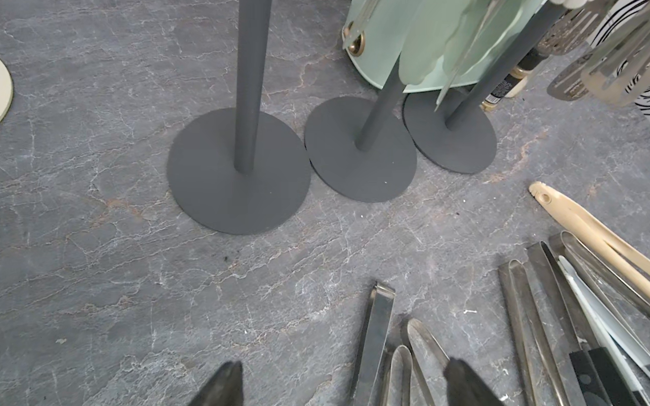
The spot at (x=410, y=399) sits 29.8 cm from the camera.
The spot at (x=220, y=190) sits 33.4 cm from the camera.
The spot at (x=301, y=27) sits 46.3 cm from the camera.
